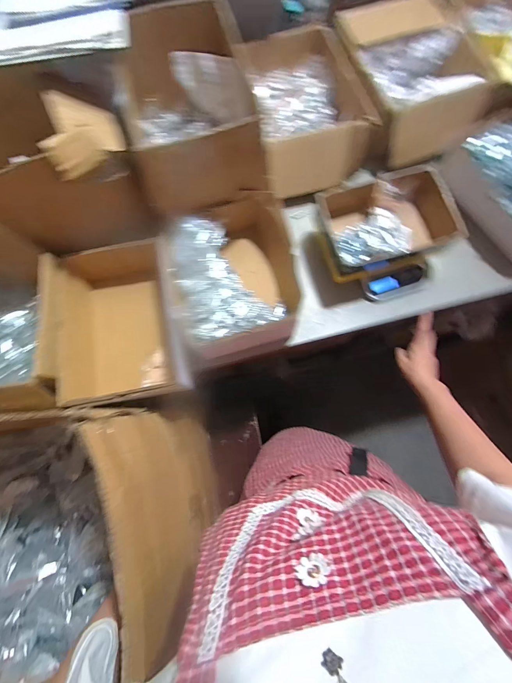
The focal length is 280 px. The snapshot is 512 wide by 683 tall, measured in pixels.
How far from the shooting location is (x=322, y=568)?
225mm

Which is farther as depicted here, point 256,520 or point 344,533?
point 256,520

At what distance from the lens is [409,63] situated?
2.419ft

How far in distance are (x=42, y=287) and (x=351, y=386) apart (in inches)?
56.78

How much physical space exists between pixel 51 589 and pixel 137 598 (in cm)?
41.7

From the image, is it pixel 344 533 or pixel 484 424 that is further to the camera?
pixel 484 424

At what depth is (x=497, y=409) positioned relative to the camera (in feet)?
3.394

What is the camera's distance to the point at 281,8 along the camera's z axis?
27.77 inches

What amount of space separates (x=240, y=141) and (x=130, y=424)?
23.54 inches

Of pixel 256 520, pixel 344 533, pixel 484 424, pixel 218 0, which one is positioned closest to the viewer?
pixel 344 533

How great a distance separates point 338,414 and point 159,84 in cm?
157.6

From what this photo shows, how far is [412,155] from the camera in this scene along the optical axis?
64.4 cm

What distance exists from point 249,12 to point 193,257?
692 millimetres

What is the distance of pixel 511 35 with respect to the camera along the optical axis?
0.698m

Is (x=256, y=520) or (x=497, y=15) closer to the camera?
(x=256, y=520)

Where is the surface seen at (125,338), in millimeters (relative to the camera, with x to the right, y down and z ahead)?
(-292, -7, 631)

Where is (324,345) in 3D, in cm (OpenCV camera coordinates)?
(38.9, 2.3, 161.1)

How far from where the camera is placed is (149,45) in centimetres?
58.3

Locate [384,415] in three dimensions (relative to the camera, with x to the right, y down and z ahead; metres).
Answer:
(0.661, 0.379, 1.453)

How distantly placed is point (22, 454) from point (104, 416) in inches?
16.44

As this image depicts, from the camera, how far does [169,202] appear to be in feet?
2.142

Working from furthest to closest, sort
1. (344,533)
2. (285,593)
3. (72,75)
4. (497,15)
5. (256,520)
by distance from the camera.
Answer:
1. (497,15)
2. (72,75)
3. (256,520)
4. (344,533)
5. (285,593)

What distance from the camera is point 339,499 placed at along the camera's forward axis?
33.9cm
